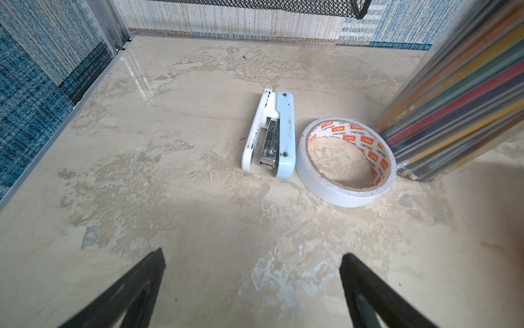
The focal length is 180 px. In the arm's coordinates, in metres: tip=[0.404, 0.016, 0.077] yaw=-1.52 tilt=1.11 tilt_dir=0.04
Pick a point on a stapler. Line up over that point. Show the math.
Stapler: pixel (269, 133)
Spot straight below the gripper: (252, 276)
Error right in the picture ≈ 0.017 m
Error up in the picture ≈ 0.115 m
Picture right, in the arm's axes = (cos(yaw), sin(yaw)) = (cos(-1.52), sin(-1.52)) = (0.051, -0.999)
Picture up, in the arm's axes = (-sin(yaw), cos(yaw)) = (0.999, 0.051)
Move = error right * picture right + error up * picture up = 0.017 * (0.051, -0.999) + 0.115 * (0.999, 0.051) = (0.116, -0.011) m
Target = tip + move = (0.404, 0.016) + (0.116, -0.011) = (0.520, 0.005) m
Length of the move = sqrt(0.116^2 + (-0.011)^2) = 0.117 m
Lined up before moving (within 0.02 m)? 0.117 >= 0.02, so no
